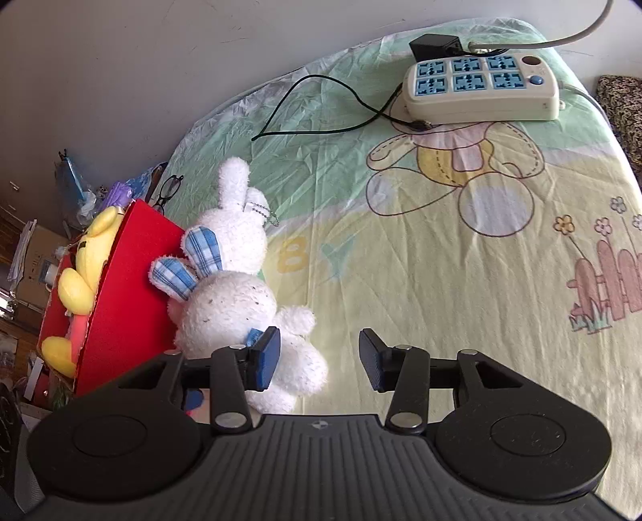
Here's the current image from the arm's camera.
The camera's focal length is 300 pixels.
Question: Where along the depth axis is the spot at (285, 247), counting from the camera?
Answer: It's roughly 0.300 m from the lens.

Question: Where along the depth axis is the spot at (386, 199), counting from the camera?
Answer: It's roughly 0.266 m from the lens.

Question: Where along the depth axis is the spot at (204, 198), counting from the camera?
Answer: It's roughly 0.432 m from the lens.

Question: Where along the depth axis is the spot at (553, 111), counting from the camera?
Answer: It's roughly 0.193 m from the lens.

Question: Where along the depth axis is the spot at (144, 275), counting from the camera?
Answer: It's roughly 0.246 m from the lens.

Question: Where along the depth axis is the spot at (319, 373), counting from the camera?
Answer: It's roughly 0.206 m from the lens.

